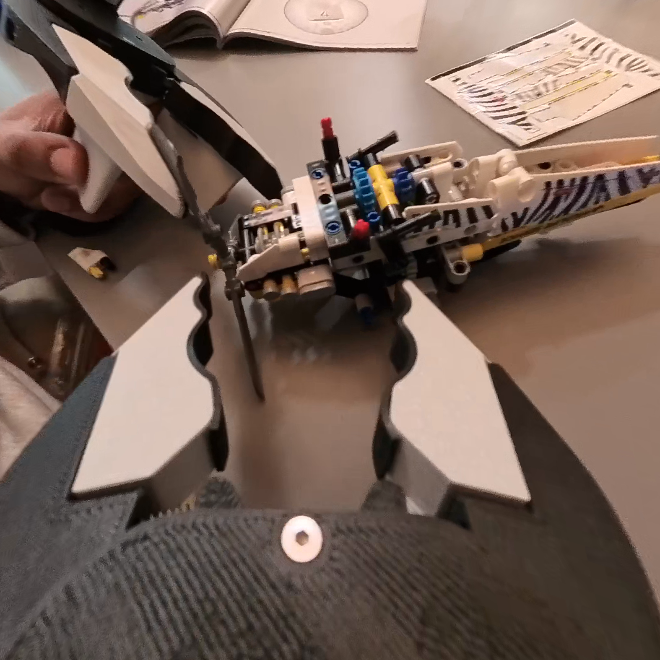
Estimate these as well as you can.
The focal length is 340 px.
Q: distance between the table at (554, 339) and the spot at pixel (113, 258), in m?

0.252 m.

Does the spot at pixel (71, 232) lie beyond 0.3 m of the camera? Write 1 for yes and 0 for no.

0

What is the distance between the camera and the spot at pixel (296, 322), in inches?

7.1 in.

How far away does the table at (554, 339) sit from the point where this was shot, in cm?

17.0 cm.

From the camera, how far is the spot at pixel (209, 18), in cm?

28.7 cm.

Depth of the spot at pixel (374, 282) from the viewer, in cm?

15.7 cm.

